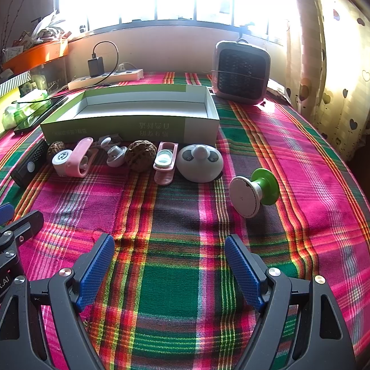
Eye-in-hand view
From where this photo was taken, how far away is the panda-faced dome @ (x=200, y=163)? Use a full sentence. The panda-faced dome @ (x=200, y=163) is at a depth of 6.2 inches.
From where this photo was taken, how far away is point (x=247, y=58)? Use a full sentence. Point (x=247, y=58) is at a depth of 10.1 inches.
From where this photo was taken, how far away is point (x=168, y=327)? Use a full sentence. Point (x=168, y=327) is at a depth of 3.1 inches.
From where this photo was taken, how far away is point (x=229, y=110)? Use a full sentence. Point (x=229, y=110) is at a depth of 11.5 inches.
From where this photo was taken, how far away is point (x=241, y=61)? Use a full sentence. Point (x=241, y=61) is at a depth of 10.4 inches.
From where this photo was taken, how far away is point (x=201, y=331)? Use a full sentence. Point (x=201, y=331) is at a depth of 3.1 inches.
Point (x=82, y=140) and point (x=256, y=101): which one is nearer to the camera? Use a full sentence. For point (x=82, y=140) versus point (x=256, y=101), closer to the camera is point (x=82, y=140).
I'd like to know the distance between point (x=229, y=110) and the panda-faced dome @ (x=200, y=163). Use a full sentence. As the crow flies, point (x=229, y=110) to the panda-faced dome @ (x=200, y=163) is 7.5 inches.
